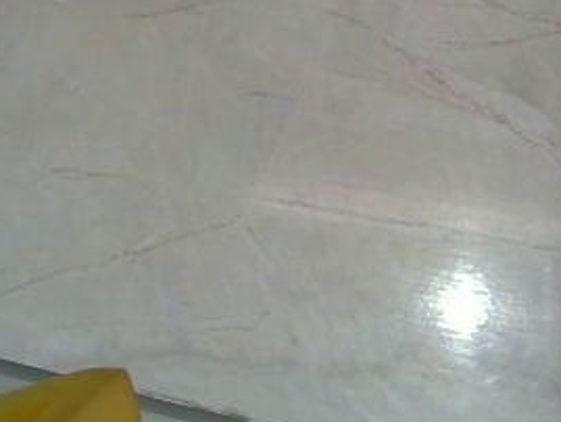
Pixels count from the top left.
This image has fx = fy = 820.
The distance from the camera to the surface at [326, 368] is 12.2 inches.
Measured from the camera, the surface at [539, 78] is 9.2 inches away.
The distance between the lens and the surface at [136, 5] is 11.6 inches.
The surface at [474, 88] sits 9.7 inches from the camera.
